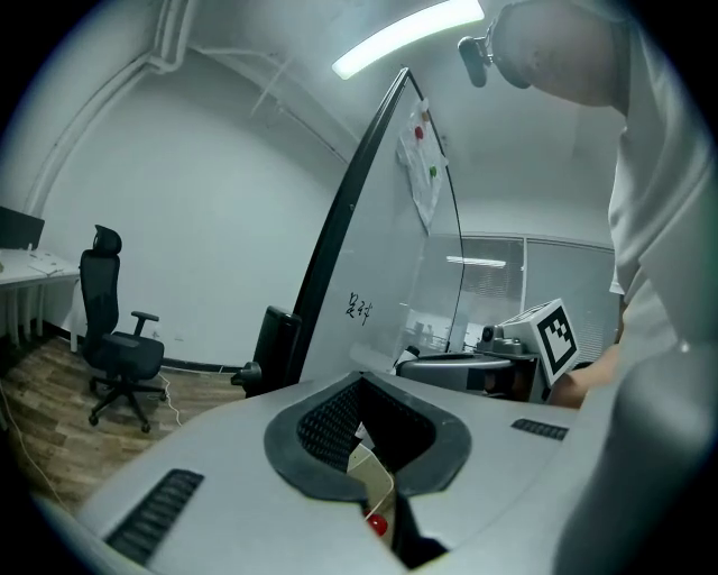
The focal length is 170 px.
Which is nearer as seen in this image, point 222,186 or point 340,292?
point 340,292

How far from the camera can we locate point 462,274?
1.13m

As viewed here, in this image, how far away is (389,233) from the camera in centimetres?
22.7

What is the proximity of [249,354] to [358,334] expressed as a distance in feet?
7.45

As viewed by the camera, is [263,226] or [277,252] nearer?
[263,226]

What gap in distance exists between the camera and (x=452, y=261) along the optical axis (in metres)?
0.68

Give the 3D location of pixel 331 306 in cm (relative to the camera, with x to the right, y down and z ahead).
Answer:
(-2.7, 1.7, 16.1)

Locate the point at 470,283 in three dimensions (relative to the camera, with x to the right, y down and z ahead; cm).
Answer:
(121.6, -5.5, 165.9)

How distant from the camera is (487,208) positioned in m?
1.67

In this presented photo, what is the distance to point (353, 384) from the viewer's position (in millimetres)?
94

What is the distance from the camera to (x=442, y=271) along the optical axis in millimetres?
536

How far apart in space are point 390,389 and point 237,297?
2105mm

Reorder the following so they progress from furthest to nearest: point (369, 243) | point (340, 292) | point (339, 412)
point (369, 243)
point (340, 292)
point (339, 412)

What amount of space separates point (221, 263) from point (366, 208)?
1.97m

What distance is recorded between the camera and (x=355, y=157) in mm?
161

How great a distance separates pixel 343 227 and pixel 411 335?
0.973 feet

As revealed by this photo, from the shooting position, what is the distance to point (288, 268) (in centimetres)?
207.4

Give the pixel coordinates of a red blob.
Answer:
(376,526)
